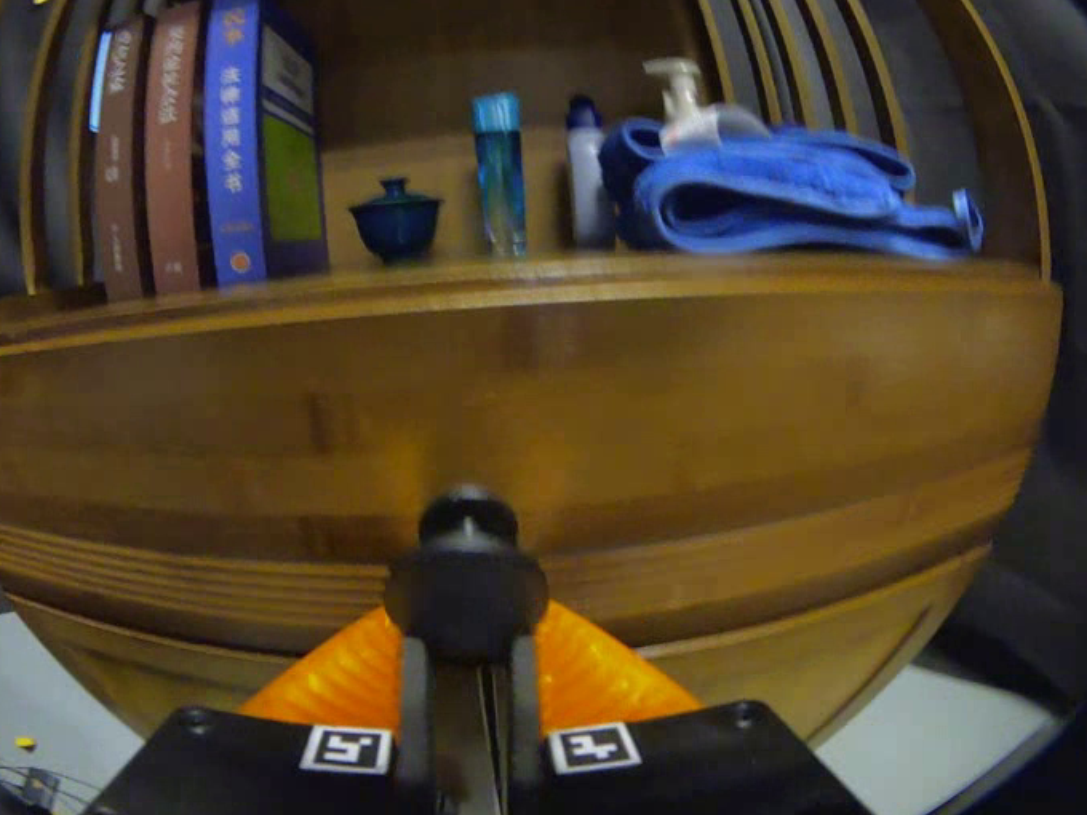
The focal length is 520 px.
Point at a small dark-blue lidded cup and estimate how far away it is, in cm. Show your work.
Position in the image: (394, 219)
Edges: (354, 221), (437, 221)
Apparent size = 437 - 354 = 83 px
Real size ≈ 6.2 cm
Distance = focal length · real size / apparent size = 520 · 6.2 / 83 = 38.8 cm
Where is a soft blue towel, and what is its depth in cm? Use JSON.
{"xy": [790, 198], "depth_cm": 17.6}
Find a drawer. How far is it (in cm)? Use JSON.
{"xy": [718, 417], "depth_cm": 13.8}
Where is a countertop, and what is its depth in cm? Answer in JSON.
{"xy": [464, 280], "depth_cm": 13.7}
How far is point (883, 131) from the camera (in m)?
0.211
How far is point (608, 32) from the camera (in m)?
0.408
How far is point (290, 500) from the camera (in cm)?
15.0
